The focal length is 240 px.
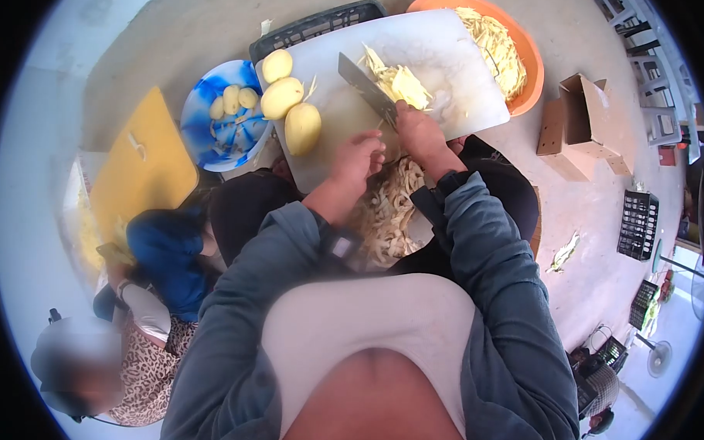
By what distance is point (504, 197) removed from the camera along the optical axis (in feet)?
1.191

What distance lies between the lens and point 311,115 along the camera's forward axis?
430 mm

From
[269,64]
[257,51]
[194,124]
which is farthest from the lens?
[194,124]

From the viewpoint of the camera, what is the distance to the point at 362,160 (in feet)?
1.094

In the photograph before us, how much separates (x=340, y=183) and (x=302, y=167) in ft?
0.654

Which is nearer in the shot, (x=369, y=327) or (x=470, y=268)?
(x=369, y=327)

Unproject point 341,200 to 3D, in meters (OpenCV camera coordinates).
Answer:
(-0.015, -0.026, 0.328)

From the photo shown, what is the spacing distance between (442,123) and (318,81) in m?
0.298

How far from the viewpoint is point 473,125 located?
474 mm

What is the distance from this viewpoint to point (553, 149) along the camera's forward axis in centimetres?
62.1

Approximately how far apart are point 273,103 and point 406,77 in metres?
0.288

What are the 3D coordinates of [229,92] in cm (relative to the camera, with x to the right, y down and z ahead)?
(-43.0, -44.2, 66.2)

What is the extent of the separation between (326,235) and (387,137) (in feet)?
0.937

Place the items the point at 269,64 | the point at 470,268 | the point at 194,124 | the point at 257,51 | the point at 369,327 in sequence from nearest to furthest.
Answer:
1. the point at 369,327
2. the point at 470,268
3. the point at 269,64
4. the point at 257,51
5. the point at 194,124

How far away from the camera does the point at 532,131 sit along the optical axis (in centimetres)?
73.2

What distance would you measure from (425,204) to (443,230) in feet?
0.162

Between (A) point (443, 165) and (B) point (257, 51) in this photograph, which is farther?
(B) point (257, 51)

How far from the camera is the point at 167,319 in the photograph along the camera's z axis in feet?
1.177

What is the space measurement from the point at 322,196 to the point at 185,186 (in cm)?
42.2

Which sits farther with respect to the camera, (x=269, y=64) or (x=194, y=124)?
(x=194, y=124)

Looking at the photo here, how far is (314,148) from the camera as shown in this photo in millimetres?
476

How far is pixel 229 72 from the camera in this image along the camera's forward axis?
624mm

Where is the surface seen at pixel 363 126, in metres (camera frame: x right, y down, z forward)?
(0.024, -0.197, 0.472)
